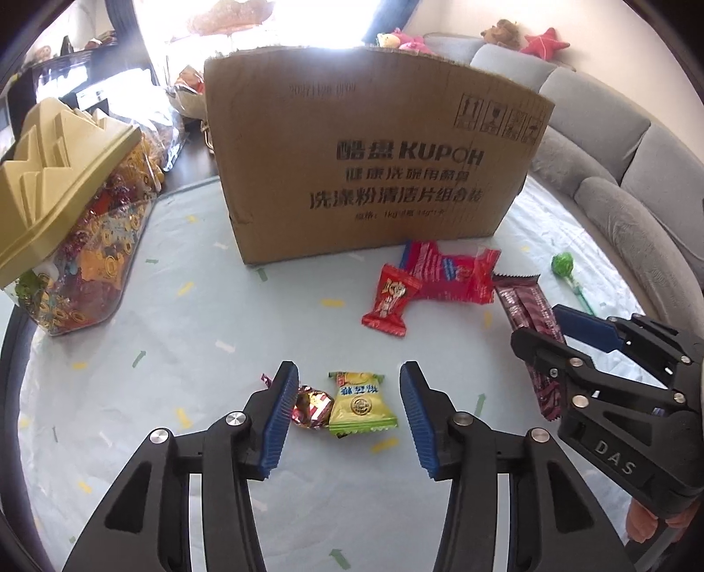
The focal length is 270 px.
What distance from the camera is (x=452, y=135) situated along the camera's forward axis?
5.36 inches

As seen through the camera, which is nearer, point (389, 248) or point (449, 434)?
point (449, 434)

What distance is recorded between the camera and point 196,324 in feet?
0.536

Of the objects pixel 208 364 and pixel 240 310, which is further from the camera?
pixel 240 310

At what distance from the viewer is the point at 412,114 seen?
12.1 centimetres

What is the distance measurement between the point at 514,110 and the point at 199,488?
29.6 centimetres

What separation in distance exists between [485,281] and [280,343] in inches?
5.30

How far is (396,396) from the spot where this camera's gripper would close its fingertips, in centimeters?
3.7

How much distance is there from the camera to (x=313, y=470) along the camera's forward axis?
11.8 centimetres

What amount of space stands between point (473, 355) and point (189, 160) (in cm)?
44.6

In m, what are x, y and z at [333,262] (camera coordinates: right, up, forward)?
(-0.011, 0.028, 0.203)

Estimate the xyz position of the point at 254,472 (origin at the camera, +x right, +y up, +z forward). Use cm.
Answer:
(-2.7, -4.9, 6.2)

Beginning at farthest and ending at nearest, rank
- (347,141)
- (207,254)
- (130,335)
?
(207,254) > (130,335) > (347,141)

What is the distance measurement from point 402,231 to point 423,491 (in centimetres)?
17.9

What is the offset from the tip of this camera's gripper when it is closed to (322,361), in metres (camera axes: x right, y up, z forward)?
(-0.015, -0.001, 0.025)

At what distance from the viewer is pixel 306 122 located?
0.377 feet

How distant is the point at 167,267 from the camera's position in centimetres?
19.1

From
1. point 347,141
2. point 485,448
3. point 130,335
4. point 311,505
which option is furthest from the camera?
point 130,335

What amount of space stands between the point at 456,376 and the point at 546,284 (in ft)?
0.479

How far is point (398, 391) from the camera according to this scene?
0.482ft

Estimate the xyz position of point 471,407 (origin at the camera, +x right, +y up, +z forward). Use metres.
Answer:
(0.074, -0.065, 0.141)

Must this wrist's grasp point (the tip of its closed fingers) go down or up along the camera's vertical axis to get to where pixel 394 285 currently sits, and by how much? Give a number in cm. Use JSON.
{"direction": "up", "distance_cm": 4.4}

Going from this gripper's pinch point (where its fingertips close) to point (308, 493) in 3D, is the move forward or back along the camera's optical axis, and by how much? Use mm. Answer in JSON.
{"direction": "back", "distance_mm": 20}

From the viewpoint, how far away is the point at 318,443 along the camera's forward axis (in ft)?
0.417

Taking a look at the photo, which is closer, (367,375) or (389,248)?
(367,375)

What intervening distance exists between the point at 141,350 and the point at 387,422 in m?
0.168

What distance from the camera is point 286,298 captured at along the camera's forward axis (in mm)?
181
